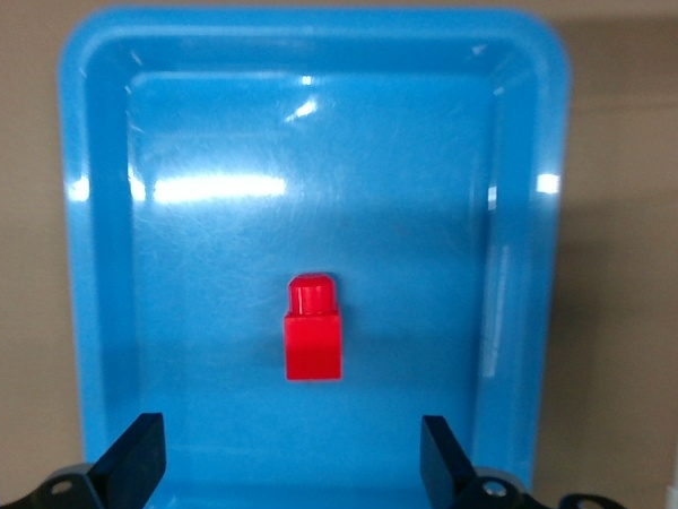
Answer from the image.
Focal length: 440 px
Question: The gripper must shift which way to line up with the blue tray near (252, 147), left or right? Format: JSON
Answer: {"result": "left"}

Question: to point at the red block how must the gripper move in left right and up down
Measure in mm. Format: JSON Positive means right and down.
Answer: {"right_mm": 6, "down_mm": -30}

Question: How much do I need to move up or down, in my own frame, to center the gripper on the blue tray, in mm? Format: JSON Use signs: + is down.
Answer: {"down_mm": -129}

Question: Tell me whether the jaws would still fall short of the red block once pushed 30 mm along their axis. Format: JSON
Answer: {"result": true}

